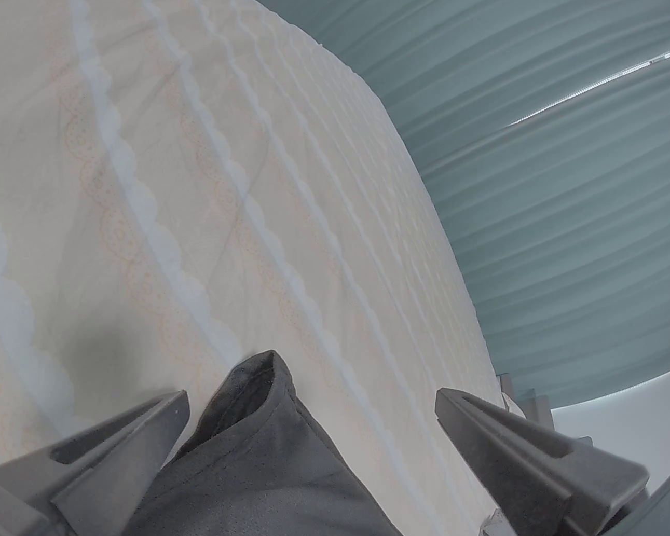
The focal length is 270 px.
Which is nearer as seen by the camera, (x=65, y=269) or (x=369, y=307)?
(x=65, y=269)

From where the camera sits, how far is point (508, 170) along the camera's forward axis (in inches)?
43.97

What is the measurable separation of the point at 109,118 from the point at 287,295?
0.155 meters

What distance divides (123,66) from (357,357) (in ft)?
0.917

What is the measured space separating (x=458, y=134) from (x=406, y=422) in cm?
130.0

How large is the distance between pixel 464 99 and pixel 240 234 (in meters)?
1.379

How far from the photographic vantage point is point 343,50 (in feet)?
3.969

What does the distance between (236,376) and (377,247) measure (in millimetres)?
260

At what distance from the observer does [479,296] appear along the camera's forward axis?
4.475 feet

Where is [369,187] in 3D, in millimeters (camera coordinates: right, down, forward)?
(56, -127, 414)

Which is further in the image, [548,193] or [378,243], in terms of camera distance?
[548,193]

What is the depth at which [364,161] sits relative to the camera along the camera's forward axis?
17.36 inches

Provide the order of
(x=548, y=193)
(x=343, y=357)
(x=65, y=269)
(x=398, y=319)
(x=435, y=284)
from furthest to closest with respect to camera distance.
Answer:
(x=548, y=193) > (x=435, y=284) > (x=398, y=319) > (x=343, y=357) > (x=65, y=269)

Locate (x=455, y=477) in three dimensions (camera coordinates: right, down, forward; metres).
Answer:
(0.199, 0.330, 0.346)

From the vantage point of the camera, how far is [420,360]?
34.8 centimetres

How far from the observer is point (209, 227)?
0.146 meters

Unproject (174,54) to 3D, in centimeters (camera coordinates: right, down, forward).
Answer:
(-12.3, -17.0, 15.4)

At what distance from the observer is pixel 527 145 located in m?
1.045

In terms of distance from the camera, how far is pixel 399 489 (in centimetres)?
21.3

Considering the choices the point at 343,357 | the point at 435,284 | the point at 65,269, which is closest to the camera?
the point at 65,269

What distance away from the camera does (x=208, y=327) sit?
12.6 centimetres

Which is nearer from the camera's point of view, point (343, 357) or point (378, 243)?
point (343, 357)

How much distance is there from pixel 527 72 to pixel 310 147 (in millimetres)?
1356
